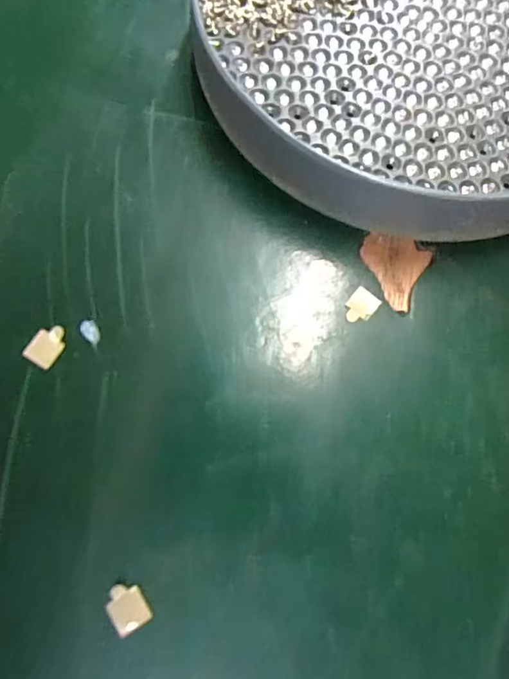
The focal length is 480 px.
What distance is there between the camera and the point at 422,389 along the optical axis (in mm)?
102

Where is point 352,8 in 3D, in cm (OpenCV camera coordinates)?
(2.5, -8.4, 12.1)

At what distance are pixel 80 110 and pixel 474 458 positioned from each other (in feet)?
0.394

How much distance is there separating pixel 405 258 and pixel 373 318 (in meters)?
0.019

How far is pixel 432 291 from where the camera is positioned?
0.109 m

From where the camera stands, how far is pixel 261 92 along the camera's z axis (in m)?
0.112

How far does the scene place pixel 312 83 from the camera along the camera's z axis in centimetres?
11.4

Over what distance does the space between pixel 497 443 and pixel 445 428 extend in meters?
0.011

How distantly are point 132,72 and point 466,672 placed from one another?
15.0 cm

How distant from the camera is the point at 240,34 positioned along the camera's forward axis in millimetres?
117

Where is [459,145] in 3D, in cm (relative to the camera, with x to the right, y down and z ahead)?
(4.8, -4.5, 11.1)

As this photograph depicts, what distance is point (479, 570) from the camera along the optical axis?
0.091m

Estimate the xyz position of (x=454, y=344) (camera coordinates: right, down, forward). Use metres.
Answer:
(0.044, 0.001, 0.105)

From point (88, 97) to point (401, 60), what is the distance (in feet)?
0.255

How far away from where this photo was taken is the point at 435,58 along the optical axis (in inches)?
4.65

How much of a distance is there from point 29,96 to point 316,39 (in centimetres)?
7.1

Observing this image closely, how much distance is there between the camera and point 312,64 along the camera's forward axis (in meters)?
0.115

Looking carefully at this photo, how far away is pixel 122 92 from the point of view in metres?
0.119
